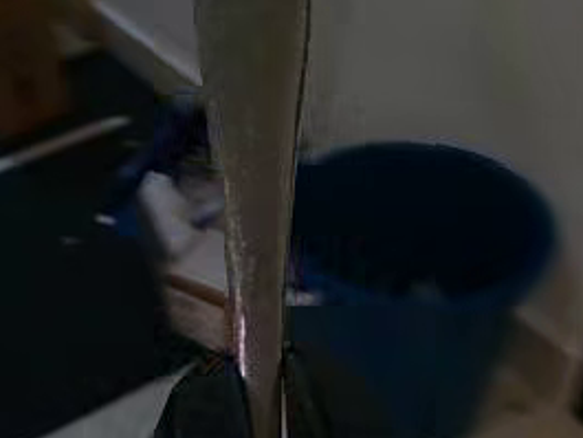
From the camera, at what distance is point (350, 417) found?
0.086 m

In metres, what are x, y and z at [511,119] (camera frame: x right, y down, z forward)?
(0.223, -0.100, 0.981)

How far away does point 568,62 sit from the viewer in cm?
90.3

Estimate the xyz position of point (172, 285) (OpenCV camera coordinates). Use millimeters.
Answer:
(-142, 80, 1088)

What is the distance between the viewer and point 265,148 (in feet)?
0.368

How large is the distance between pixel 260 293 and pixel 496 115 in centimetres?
92.7

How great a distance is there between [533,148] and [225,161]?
0.900 meters

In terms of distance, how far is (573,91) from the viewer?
915mm

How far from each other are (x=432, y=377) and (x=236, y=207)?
828 mm

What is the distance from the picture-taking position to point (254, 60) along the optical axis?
11.5cm

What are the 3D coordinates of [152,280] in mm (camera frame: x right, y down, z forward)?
(-187, 84, 1229)

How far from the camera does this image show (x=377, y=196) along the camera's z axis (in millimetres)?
1052

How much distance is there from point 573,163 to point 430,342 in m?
0.233

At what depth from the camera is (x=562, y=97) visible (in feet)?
3.034

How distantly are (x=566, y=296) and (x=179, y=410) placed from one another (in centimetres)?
97.0

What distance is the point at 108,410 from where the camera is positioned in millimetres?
1050

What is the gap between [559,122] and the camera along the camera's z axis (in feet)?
3.080
